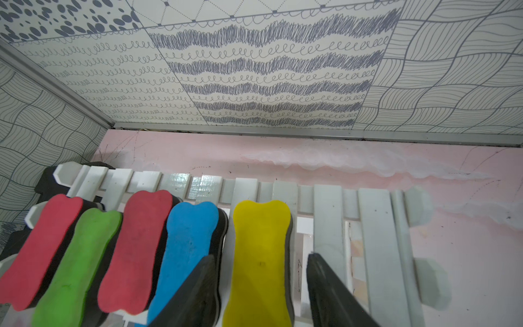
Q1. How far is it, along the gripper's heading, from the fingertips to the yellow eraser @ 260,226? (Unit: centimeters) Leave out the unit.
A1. 2.1

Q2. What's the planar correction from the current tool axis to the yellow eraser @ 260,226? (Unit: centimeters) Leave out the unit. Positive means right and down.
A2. +0.0, -0.3

